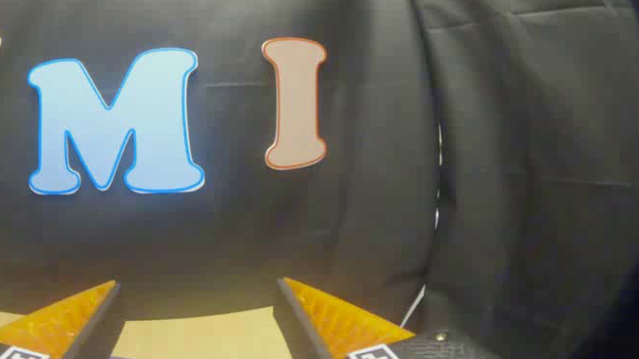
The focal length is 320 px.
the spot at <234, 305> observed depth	0.711 m.
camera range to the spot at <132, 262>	0.561 m.
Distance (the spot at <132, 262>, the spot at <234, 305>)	0.288 m.
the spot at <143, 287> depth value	0.584 m.
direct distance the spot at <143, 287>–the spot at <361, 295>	0.582 m.
